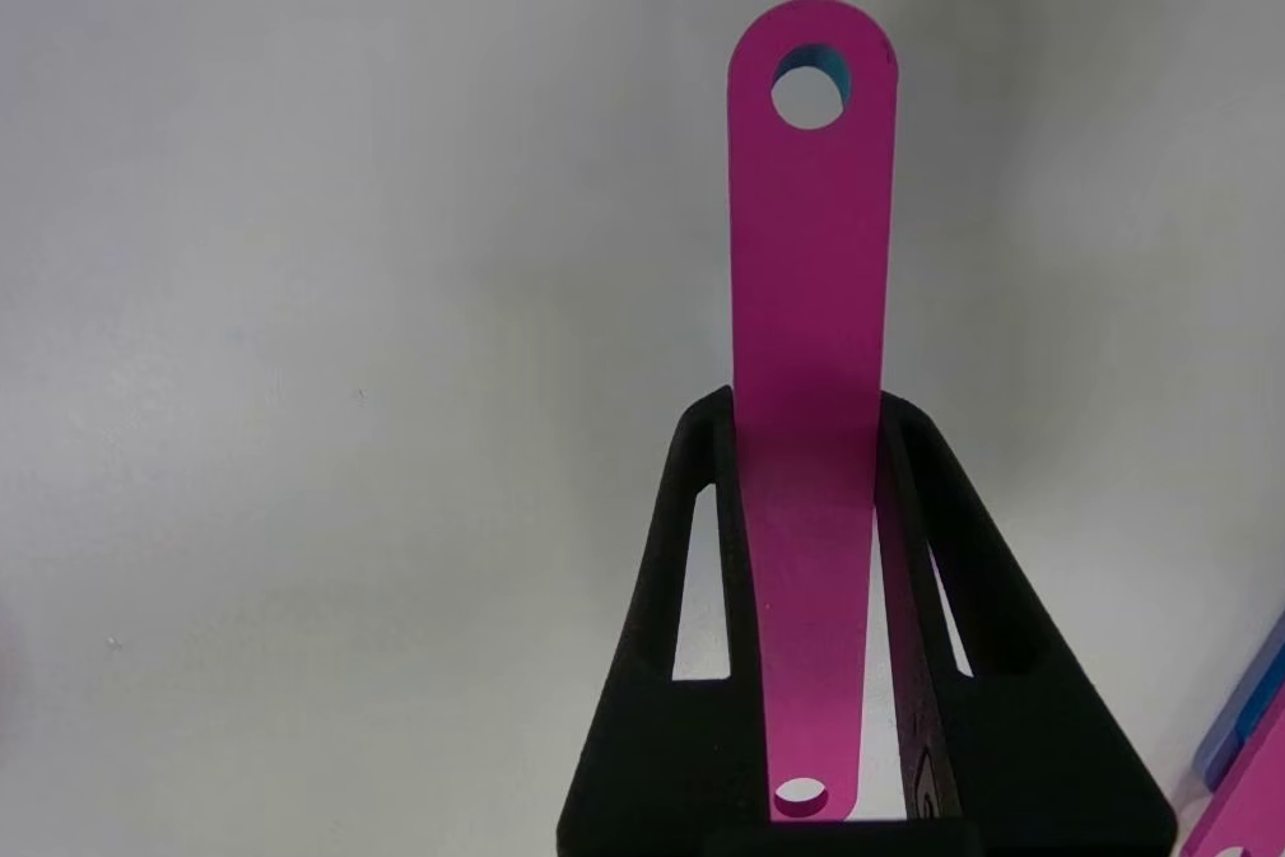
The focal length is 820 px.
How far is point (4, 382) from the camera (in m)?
0.139
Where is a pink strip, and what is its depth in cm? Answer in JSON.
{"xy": [811, 382], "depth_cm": 11.4}
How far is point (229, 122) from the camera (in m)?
0.130
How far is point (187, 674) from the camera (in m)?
0.158
